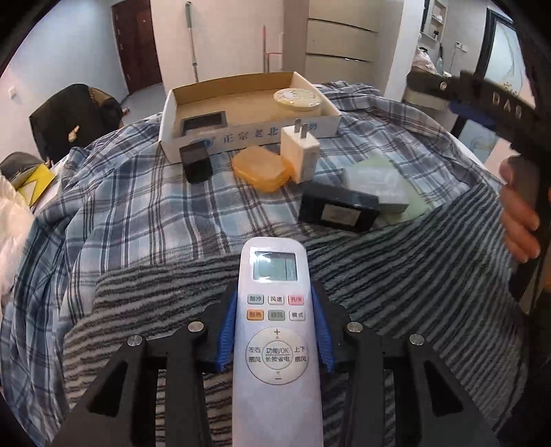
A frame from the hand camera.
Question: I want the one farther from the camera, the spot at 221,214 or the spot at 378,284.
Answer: the spot at 221,214

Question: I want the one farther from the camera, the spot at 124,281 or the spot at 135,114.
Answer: the spot at 135,114

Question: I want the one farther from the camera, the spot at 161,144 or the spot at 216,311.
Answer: the spot at 161,144

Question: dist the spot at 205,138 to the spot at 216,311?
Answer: 205 mm

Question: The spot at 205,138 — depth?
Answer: 222 mm

